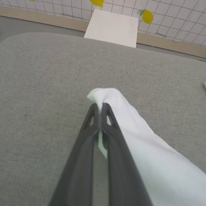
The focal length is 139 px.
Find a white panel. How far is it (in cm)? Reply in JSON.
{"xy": [113, 27], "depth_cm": 62.6}
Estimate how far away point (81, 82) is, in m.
0.206
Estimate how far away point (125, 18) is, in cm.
66.0
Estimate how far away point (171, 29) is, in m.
0.680
